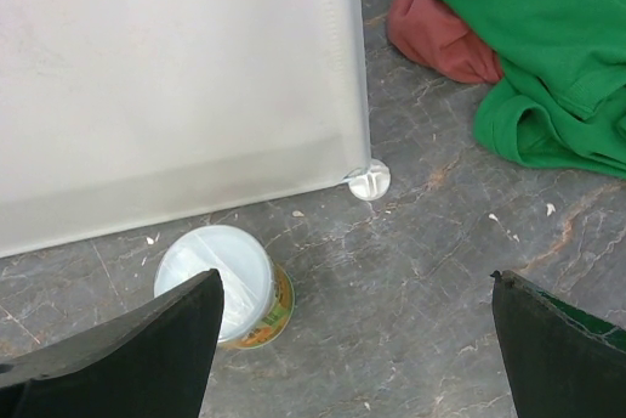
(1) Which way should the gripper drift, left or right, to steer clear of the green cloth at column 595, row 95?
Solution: Left
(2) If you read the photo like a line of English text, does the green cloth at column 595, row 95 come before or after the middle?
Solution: After
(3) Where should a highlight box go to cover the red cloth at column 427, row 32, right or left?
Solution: Right
